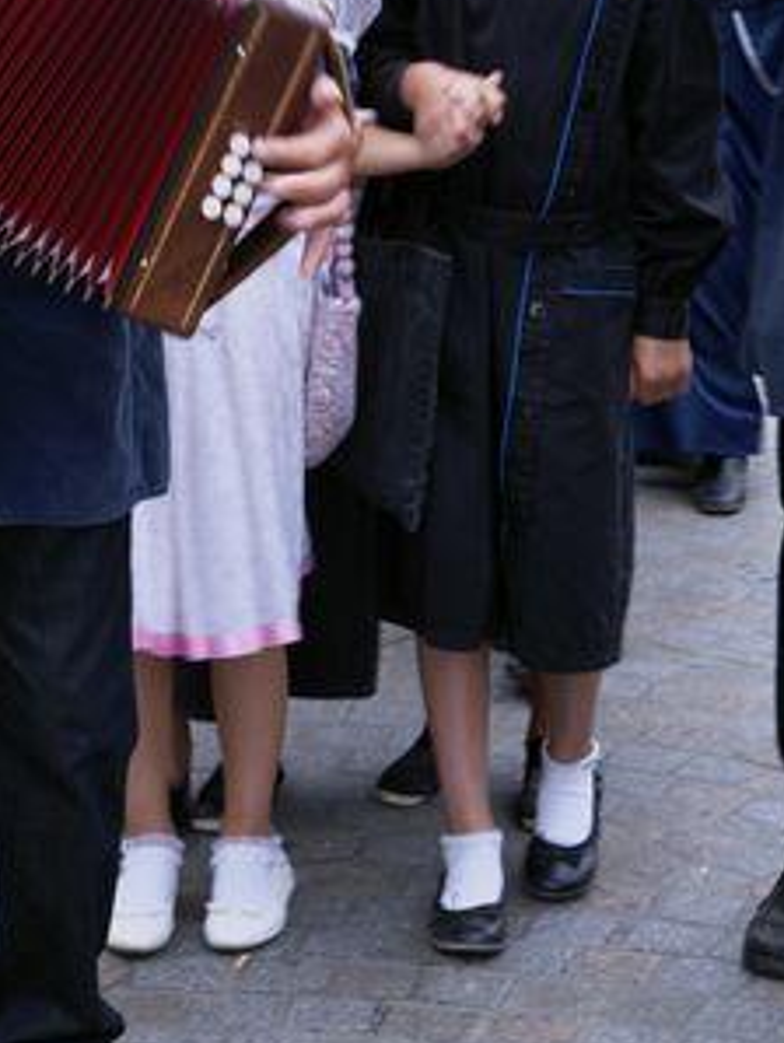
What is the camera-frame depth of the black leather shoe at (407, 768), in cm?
437.1
